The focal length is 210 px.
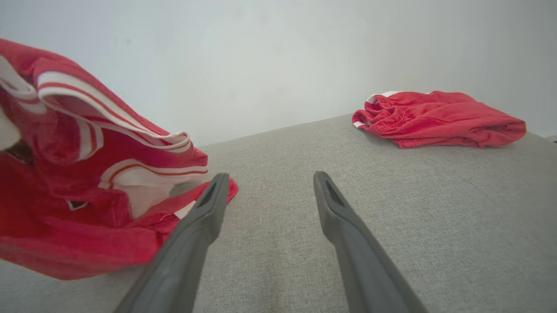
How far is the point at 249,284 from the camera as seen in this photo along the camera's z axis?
6.96 inches

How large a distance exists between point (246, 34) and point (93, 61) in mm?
402

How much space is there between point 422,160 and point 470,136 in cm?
6.5

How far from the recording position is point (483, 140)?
249 mm

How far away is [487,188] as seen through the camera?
0.20 meters

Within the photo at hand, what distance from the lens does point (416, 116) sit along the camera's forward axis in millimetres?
286

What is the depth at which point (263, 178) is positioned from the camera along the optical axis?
11.39 inches

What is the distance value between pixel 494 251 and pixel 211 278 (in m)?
0.23

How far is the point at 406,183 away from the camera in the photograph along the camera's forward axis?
23.1 cm

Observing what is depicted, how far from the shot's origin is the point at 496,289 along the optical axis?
0.446ft

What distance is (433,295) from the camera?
0.14 metres

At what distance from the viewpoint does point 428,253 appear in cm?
16.7

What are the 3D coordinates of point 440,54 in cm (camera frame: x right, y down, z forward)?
(41.3, -30.3, 52.5)

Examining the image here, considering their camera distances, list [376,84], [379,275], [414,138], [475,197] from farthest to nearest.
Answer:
[376,84] > [414,138] > [475,197] > [379,275]

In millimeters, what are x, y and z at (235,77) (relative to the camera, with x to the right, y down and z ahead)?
(-113, -250, 551)

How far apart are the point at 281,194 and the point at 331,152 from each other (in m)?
0.11

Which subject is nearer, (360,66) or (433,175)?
(433,175)

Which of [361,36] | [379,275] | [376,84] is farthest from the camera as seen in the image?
[376,84]

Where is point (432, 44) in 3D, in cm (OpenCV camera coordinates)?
(38.4, -32.2, 51.4)

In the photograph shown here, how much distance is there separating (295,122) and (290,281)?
50.0 cm

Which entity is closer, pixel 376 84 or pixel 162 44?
pixel 162 44

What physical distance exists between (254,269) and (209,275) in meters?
0.04

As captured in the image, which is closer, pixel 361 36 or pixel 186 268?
pixel 186 268
